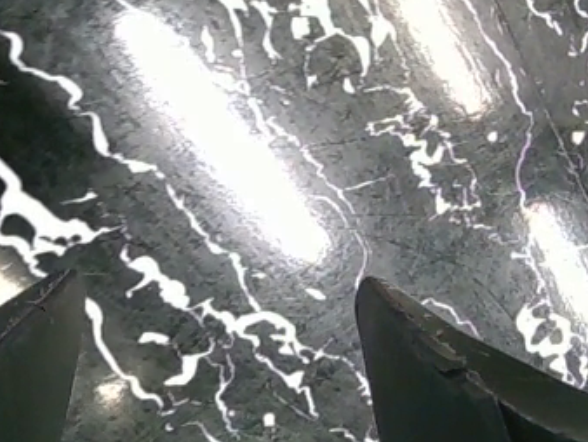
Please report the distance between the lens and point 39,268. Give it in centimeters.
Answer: 23.3
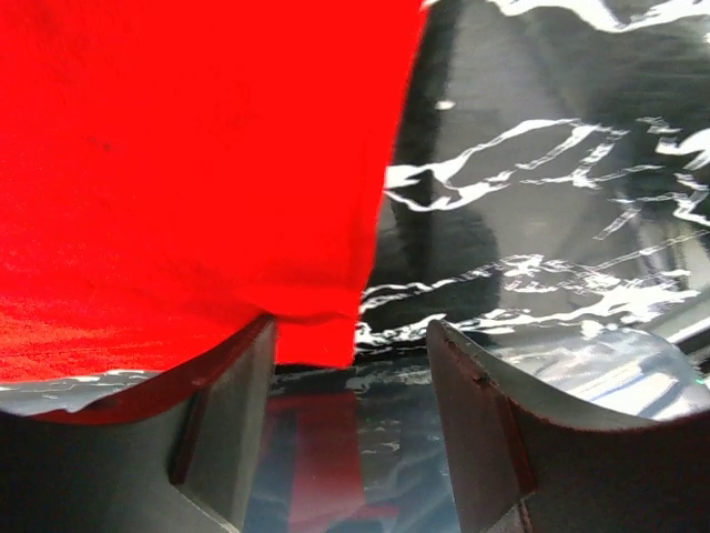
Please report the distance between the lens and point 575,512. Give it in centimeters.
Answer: 5.8
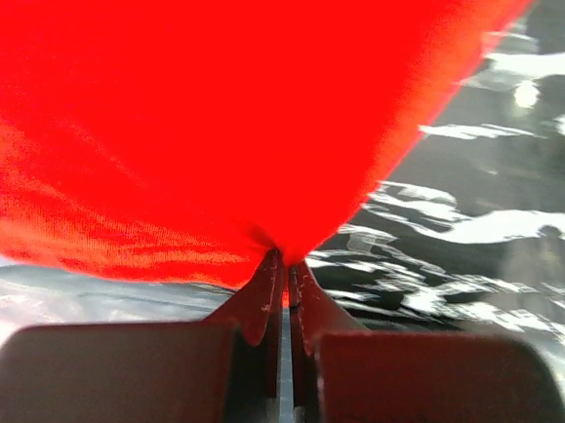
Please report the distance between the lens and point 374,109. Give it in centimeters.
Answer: 8.7
